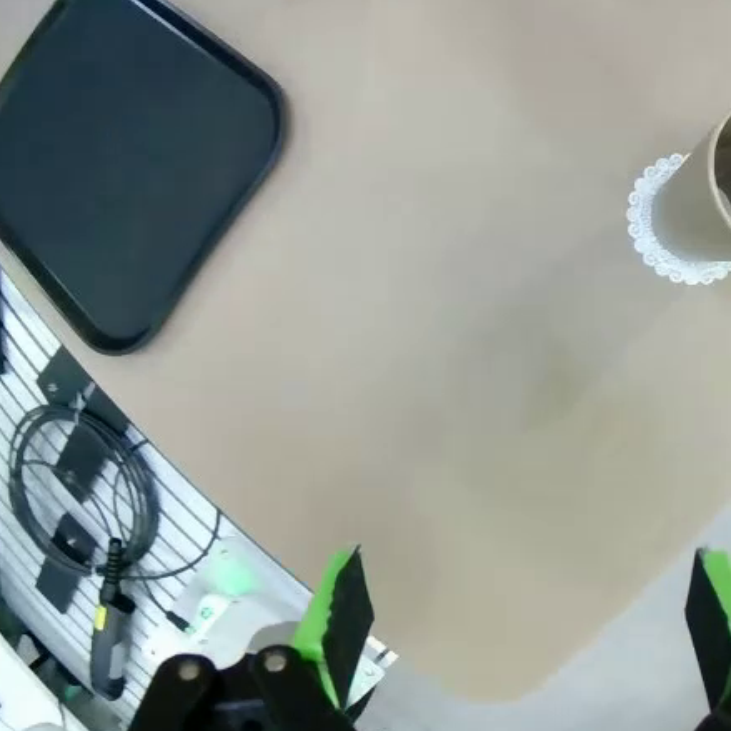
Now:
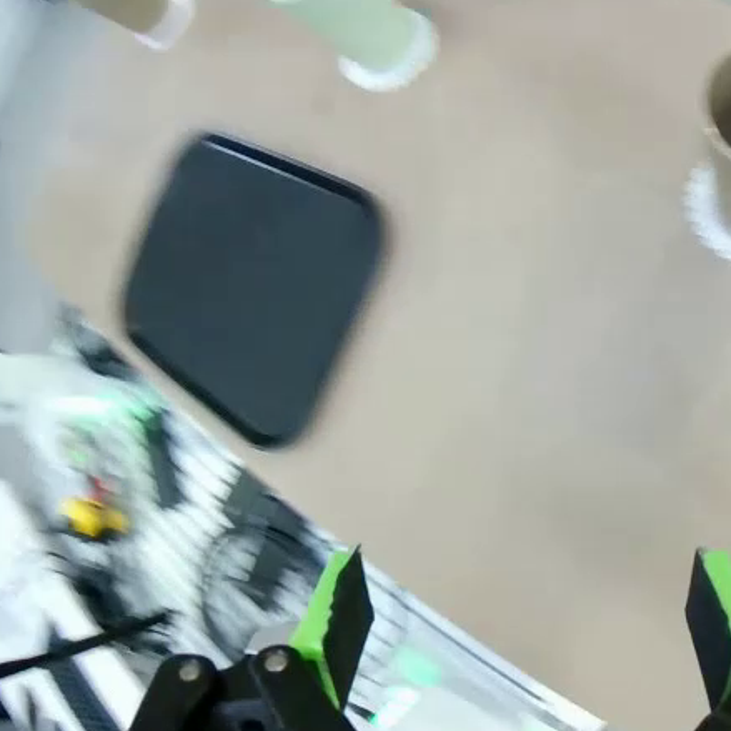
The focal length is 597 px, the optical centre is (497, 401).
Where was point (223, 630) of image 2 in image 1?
[39, 516]
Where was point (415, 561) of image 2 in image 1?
[255, 501]
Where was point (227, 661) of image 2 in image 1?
[38, 549]
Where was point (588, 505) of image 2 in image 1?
[447, 479]
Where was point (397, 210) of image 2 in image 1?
[304, 110]
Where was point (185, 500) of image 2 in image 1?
[6, 368]
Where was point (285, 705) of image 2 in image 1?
on the gripper
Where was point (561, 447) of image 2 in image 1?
[431, 415]
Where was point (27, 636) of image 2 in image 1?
out of view
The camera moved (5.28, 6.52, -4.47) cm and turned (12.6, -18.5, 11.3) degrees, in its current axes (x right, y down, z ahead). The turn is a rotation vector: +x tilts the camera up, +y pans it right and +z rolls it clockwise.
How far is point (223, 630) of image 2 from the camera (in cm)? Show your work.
Match in image 1: (39, 516)
Lens distortion: too large to triangulate
Depth ≈ 74.6 cm
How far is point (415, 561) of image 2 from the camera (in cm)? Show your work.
Match in image 1: (255, 501)
Lens distortion: too large to triangulate
Depth ≈ 50.1 cm
